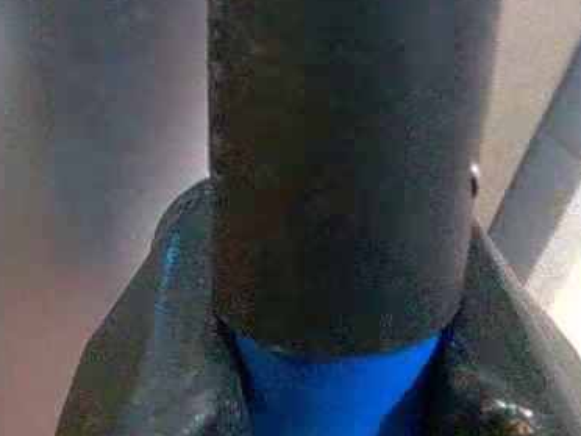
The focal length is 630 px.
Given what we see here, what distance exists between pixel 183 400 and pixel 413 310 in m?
0.023

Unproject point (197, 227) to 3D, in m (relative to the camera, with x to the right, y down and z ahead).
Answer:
(-0.011, 0.001, 0.074)

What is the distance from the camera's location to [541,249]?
49.6 cm

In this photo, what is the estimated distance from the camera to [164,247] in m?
0.072

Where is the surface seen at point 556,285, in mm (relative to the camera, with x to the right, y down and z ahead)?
(196, 49, 480)

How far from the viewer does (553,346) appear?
6.5cm

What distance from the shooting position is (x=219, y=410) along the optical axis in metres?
0.059

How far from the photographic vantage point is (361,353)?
59 mm

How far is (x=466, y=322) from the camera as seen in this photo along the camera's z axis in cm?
6.7

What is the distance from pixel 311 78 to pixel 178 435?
0.033m

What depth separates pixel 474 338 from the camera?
0.065 meters

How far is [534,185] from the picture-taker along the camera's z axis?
0.507 metres

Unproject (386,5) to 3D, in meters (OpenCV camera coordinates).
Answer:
(0.008, -0.017, 0.050)

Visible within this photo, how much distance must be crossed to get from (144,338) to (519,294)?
0.131 ft

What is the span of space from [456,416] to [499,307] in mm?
12

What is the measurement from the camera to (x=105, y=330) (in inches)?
2.60

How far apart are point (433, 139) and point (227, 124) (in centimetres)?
1.8

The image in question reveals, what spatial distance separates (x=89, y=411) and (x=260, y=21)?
3.9cm
